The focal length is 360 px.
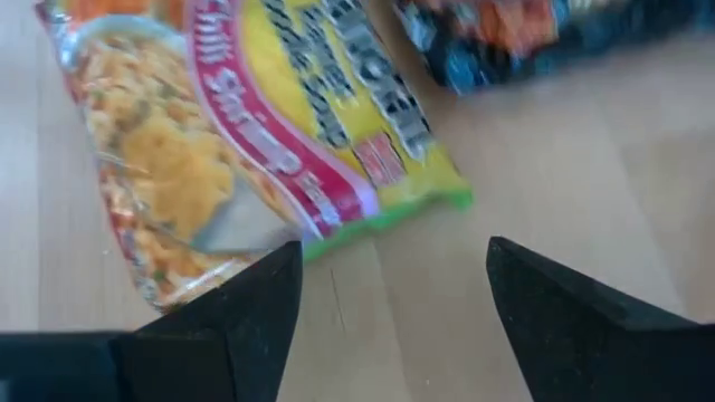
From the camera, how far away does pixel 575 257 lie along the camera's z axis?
0.399ft

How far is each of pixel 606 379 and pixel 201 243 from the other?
0.10 m

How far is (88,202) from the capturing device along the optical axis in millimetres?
153

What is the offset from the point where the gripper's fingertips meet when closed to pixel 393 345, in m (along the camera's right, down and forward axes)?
(0.003, 0.031, 0.014)

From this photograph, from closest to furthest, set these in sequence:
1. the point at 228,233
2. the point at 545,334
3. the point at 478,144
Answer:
the point at 545,334 → the point at 228,233 → the point at 478,144

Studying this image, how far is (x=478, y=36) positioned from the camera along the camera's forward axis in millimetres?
115

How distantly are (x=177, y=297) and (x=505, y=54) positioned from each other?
0.13 metres

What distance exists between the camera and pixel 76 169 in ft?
0.52

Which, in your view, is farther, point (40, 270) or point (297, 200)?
point (40, 270)

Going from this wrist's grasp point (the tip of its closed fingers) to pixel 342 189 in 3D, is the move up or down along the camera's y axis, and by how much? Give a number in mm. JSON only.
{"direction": "up", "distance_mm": 22}

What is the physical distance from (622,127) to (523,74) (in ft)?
0.14

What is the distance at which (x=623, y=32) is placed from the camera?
120 mm

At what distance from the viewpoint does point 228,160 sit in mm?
112

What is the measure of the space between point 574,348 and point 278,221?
7.9 cm

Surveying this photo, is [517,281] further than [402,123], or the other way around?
[402,123]

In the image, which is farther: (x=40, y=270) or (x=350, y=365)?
(x=40, y=270)

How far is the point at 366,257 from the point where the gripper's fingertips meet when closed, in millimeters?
23

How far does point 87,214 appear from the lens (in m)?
0.15

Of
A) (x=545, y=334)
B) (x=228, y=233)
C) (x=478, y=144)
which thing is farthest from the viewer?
(x=478, y=144)

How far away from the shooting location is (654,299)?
0.379 feet

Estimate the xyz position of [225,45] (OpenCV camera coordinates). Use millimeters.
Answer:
(-44, -52, 121)

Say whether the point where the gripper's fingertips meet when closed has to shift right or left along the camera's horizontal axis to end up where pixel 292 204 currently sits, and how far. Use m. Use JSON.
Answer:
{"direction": "left", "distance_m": 0.029}

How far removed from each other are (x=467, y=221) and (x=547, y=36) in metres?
0.07

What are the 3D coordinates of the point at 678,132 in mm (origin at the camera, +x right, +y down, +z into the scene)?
(113, -24, 126)

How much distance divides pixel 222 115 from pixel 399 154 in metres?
0.06

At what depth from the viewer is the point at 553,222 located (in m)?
0.12

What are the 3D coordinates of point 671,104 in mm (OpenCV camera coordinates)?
(113, -34, 128)
